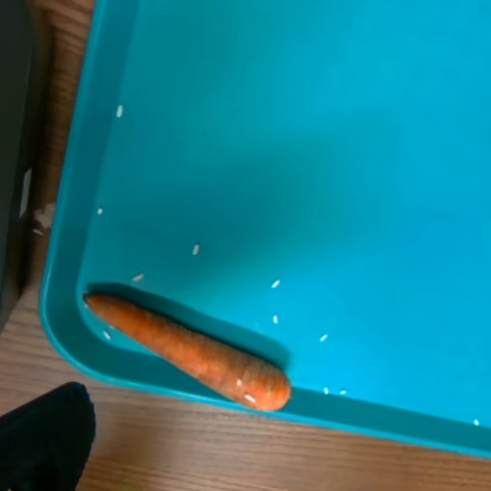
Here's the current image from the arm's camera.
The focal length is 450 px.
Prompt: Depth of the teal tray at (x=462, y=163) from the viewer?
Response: The teal tray at (x=462, y=163) sits 25.4 cm from the camera.

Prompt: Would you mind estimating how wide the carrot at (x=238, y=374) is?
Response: The carrot at (x=238, y=374) has a width of 2.1 cm.

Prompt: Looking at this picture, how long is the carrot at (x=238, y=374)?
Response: Based on the photo, the length of the carrot at (x=238, y=374) is estimated at 12.1 cm.

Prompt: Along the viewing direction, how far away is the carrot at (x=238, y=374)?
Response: The distance from the camera to the carrot at (x=238, y=374) is 25.7 cm.

